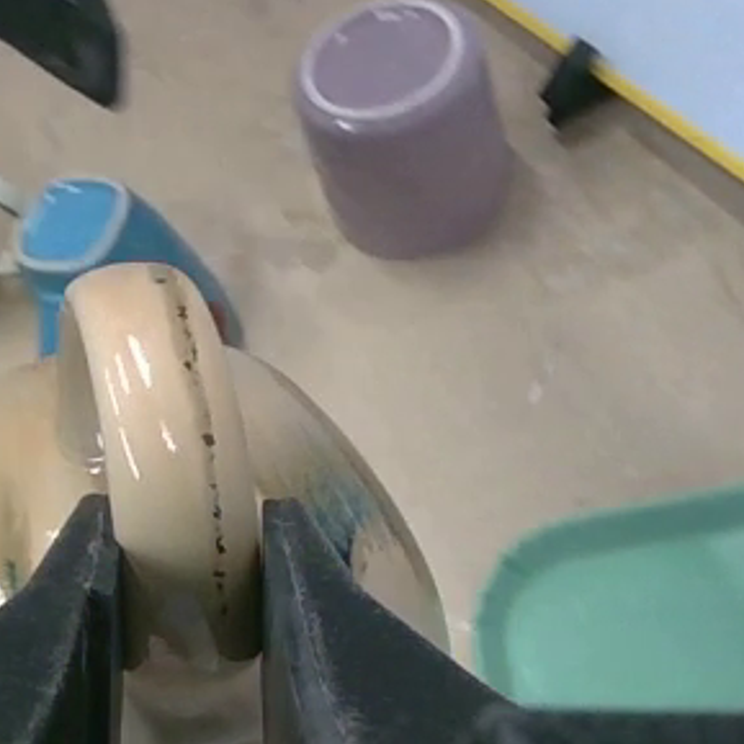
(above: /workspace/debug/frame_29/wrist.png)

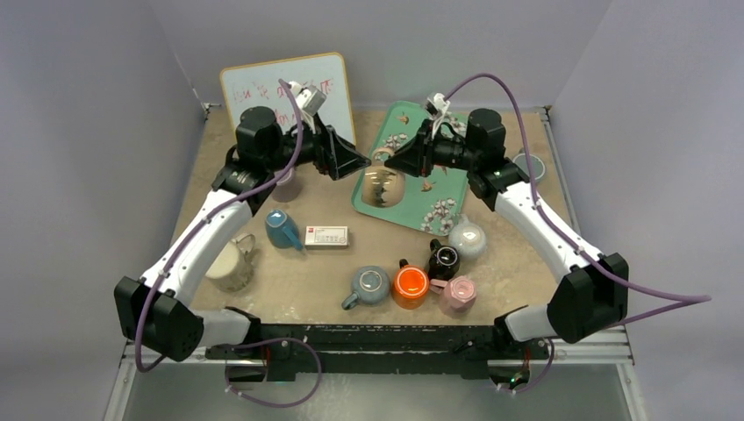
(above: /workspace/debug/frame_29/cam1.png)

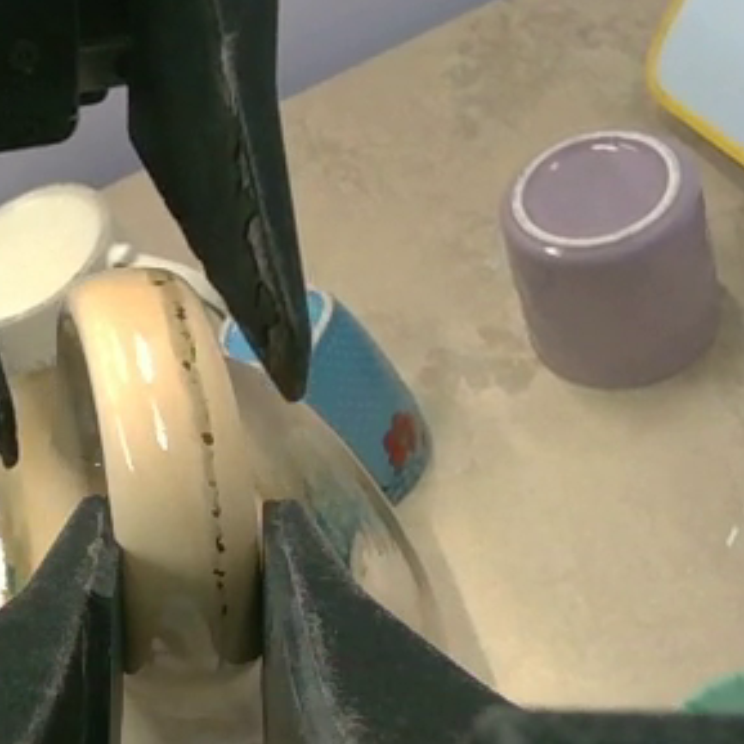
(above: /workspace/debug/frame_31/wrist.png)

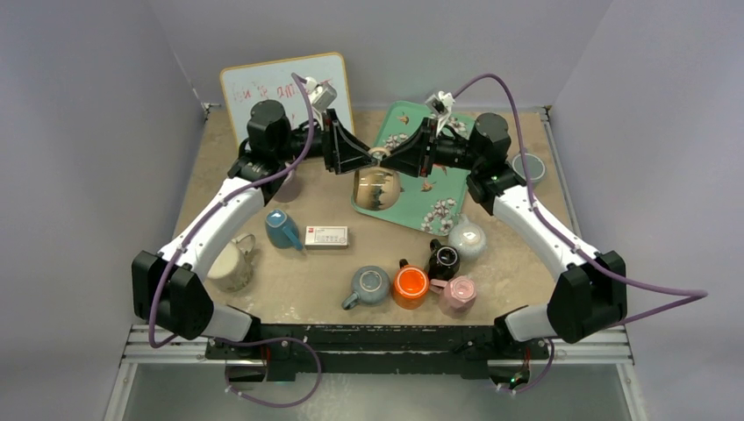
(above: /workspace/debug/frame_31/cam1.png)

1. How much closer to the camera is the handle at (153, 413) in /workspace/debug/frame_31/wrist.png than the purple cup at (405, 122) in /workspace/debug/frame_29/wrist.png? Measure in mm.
328
